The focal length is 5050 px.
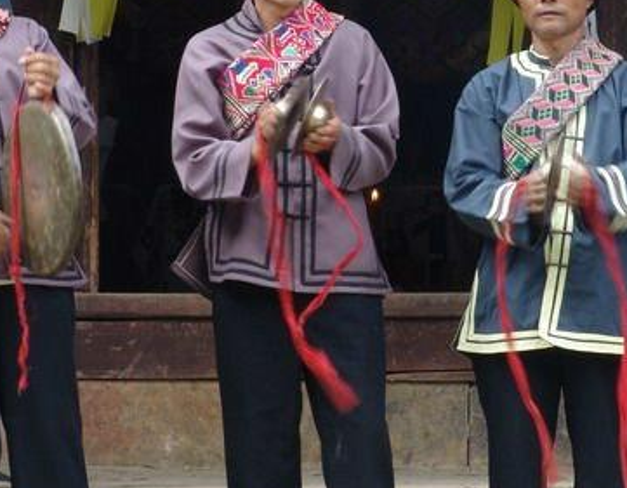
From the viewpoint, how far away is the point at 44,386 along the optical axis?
12512 millimetres

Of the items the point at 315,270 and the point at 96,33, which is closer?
the point at 315,270

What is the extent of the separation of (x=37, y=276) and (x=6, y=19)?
2.74ft

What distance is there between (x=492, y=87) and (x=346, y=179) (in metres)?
0.58

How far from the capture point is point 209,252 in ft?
42.3

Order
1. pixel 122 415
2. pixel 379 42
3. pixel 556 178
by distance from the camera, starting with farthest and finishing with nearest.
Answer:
1. pixel 379 42
2. pixel 122 415
3. pixel 556 178

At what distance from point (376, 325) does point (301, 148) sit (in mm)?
557

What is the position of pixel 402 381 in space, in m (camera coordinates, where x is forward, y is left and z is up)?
(17.92, -0.31, -0.49)

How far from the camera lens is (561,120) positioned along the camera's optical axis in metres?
12.9

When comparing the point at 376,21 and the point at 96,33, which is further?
the point at 376,21

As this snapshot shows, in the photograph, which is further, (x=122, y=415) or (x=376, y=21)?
(x=376, y=21)

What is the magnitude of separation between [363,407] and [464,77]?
10595 mm

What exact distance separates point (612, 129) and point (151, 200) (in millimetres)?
10250

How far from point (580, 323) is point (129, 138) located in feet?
36.4

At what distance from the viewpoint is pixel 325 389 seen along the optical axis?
1271cm

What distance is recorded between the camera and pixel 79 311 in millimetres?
17837

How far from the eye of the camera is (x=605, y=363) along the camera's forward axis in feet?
41.7

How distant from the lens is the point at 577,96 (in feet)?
42.5

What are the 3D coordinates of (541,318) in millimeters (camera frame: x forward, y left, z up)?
(12679, -571, -188)

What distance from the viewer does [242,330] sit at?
502 inches

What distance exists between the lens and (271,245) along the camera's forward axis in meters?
12.7

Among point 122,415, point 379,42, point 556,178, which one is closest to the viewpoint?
point 556,178

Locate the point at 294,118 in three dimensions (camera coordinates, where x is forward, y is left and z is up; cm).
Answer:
(1243, 5, 31)
